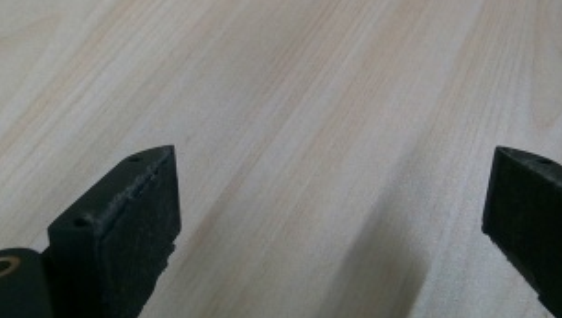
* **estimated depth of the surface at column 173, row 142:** 5.0 inches.
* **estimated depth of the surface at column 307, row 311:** 4.4 inches.
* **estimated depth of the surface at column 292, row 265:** 4.5 inches.
